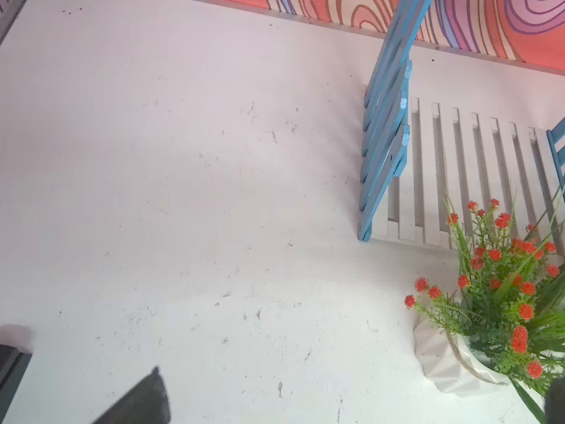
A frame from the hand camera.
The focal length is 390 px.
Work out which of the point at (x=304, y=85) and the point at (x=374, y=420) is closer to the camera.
The point at (x=374, y=420).
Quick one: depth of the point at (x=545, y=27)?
Roughly 0.574 meters.
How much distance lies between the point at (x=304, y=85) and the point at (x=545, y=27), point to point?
Roughly 0.447 meters.
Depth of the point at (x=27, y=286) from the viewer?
Roughly 0.379 meters.
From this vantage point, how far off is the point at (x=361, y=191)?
Roughly 0.444 meters.
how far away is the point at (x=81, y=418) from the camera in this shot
Roughly 0.341 meters.
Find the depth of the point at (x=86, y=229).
Roughly 0.404 meters.
